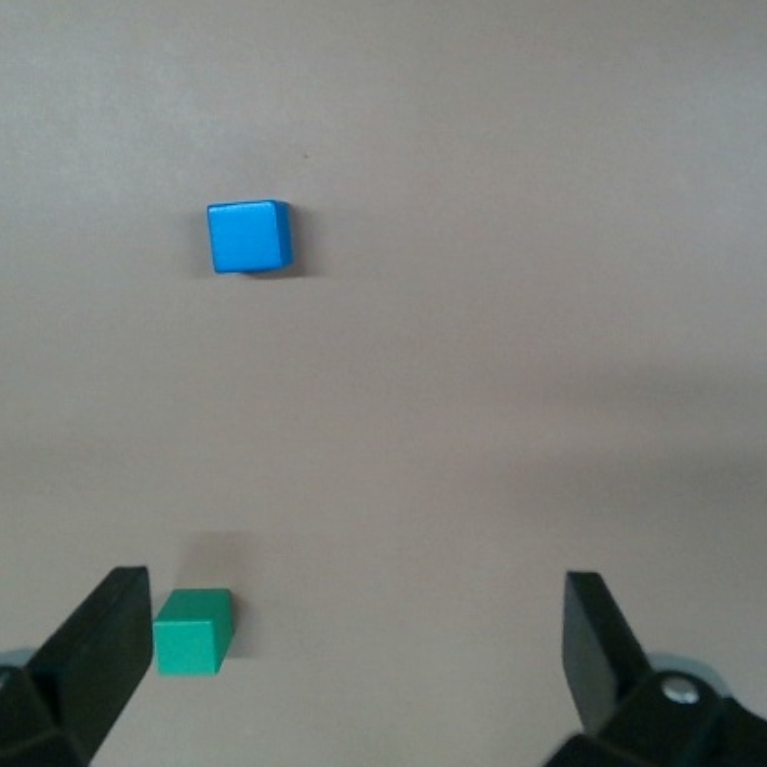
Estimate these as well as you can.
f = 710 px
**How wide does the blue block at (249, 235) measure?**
A grasp on the blue block at (249, 235) requires a jaw opening of about 5.9 centimeters.

